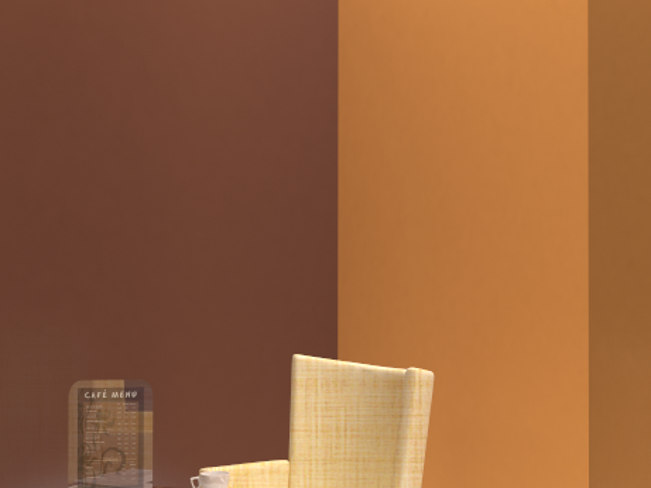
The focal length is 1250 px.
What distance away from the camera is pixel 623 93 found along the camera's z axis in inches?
153

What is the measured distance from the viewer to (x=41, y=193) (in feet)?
15.1

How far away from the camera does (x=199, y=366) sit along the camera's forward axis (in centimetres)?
494

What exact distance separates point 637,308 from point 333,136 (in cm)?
186

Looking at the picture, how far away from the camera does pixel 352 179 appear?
5.21m

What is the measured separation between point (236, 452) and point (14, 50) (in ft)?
5.81

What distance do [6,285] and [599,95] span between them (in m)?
2.18

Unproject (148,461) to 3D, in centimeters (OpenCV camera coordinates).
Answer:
(-45, 56, 322)

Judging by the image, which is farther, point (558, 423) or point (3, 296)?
point (3, 296)

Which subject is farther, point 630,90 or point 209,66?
point 209,66

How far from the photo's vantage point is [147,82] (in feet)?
15.9

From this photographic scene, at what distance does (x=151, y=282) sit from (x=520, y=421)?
1519mm

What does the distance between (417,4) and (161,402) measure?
1.83 metres

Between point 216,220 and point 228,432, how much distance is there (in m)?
0.84

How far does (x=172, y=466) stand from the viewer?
4874mm

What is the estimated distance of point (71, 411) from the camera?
126 inches

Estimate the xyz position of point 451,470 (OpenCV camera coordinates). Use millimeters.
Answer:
(465, 838, 4608)

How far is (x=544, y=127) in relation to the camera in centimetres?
419

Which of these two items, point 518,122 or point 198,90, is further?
point 198,90

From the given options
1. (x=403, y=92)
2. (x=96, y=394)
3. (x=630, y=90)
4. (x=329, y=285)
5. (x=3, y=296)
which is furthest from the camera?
(x=329, y=285)

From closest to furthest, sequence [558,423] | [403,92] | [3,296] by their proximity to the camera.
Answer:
[558,423] < [3,296] < [403,92]

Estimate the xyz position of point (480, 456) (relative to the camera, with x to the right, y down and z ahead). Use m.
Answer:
(0.56, 0.76, 4.46)

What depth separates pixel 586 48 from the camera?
13.2ft
